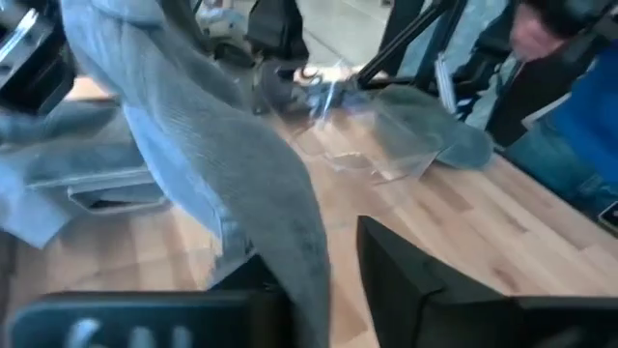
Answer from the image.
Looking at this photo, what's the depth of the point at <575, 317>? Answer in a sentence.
The point at <575, 317> sits about 1.3 in away.
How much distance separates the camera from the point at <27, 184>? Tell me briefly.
Roughly 10.3 in.
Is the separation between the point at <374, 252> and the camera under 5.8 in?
yes
